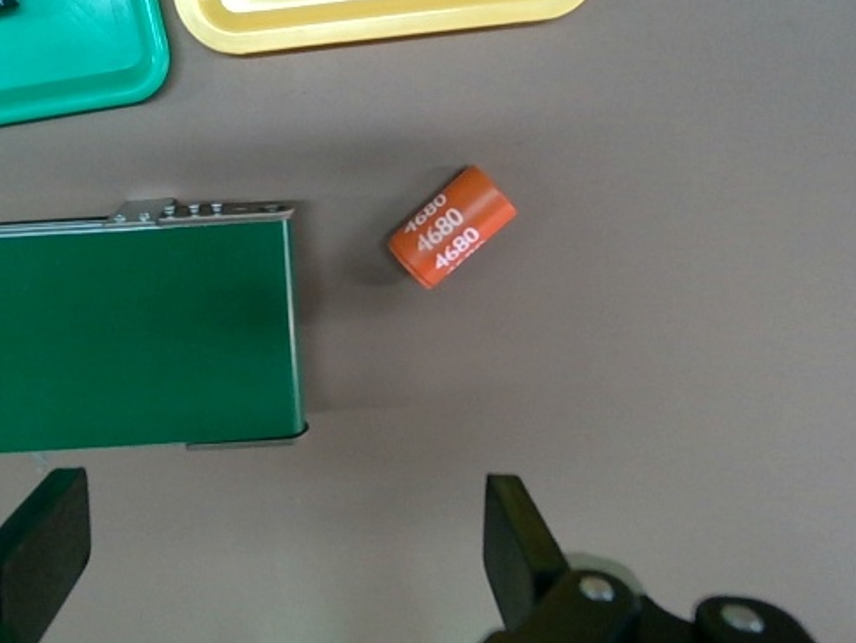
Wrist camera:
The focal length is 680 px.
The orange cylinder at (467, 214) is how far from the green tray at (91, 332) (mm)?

252

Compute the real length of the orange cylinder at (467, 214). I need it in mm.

81

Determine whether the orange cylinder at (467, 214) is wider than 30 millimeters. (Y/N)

Y.

